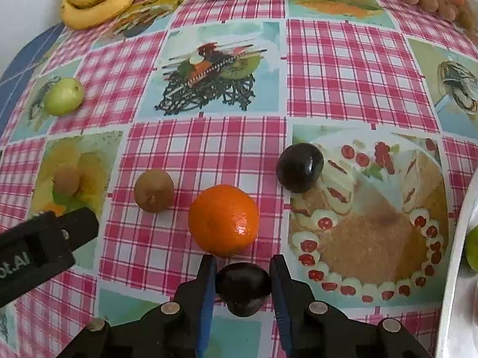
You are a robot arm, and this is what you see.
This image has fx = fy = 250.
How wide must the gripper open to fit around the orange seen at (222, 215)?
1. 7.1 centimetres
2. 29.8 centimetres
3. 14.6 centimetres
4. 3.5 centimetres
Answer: 4
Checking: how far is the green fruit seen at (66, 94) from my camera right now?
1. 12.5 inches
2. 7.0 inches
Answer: 2
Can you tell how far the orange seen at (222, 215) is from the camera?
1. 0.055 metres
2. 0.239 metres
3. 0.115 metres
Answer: 3
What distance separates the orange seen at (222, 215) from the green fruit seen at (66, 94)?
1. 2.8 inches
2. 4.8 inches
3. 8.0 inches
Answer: 3
